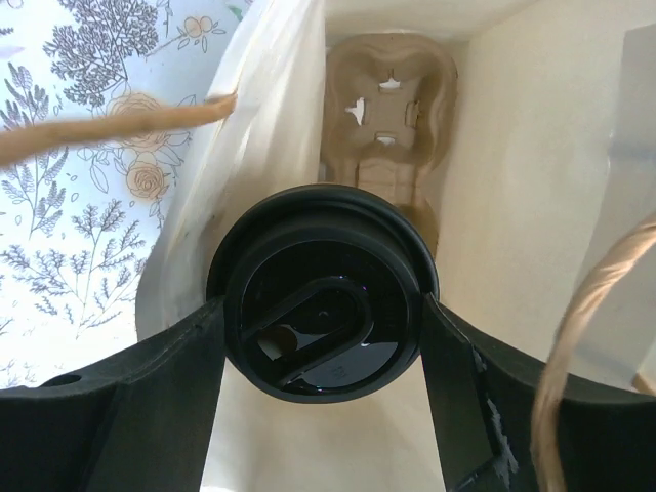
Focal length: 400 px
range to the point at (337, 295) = 144 mm.
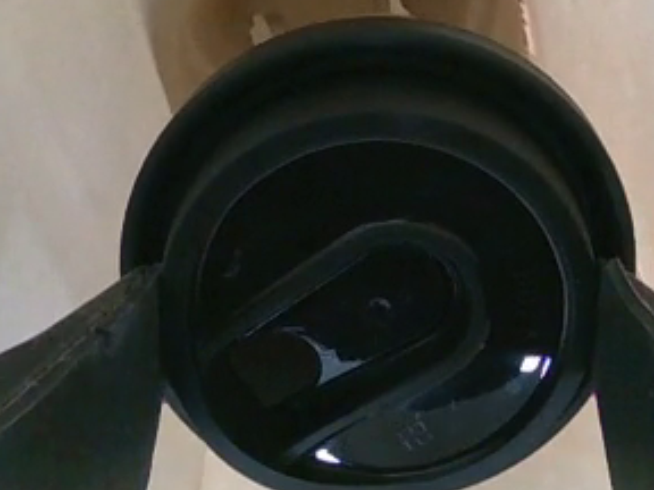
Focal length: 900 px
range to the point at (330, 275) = 141 mm.
